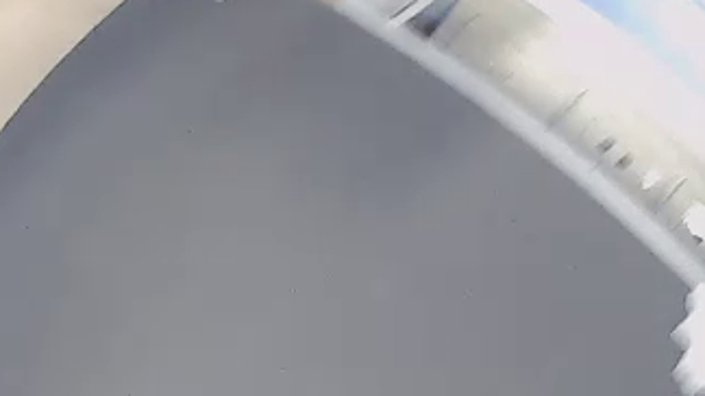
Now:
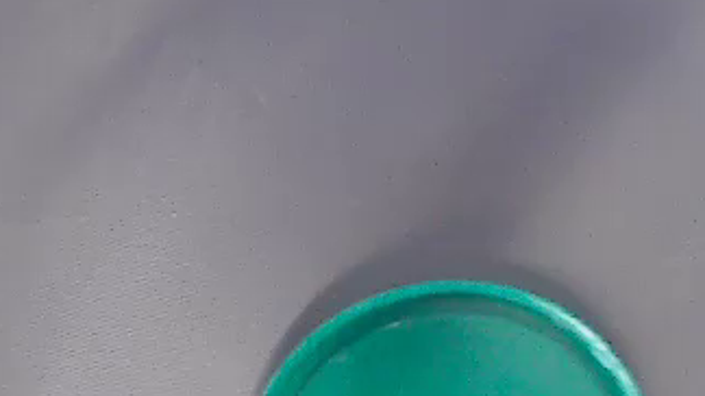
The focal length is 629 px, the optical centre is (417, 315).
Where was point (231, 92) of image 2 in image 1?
out of view
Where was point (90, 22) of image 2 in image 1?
[90, 374]
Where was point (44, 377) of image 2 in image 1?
out of view
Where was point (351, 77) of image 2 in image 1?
out of view
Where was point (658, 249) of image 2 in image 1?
out of view
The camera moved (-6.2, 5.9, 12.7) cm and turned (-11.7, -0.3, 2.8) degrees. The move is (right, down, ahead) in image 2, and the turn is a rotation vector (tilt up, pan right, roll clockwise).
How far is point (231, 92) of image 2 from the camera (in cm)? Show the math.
Match in image 1: out of view, so can't triangulate
Depth ≈ 11.7 cm
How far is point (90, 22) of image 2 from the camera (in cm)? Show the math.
Match in image 1: (90, 374)
Lens distortion: too large to triangulate
Depth ≈ 11.1 cm
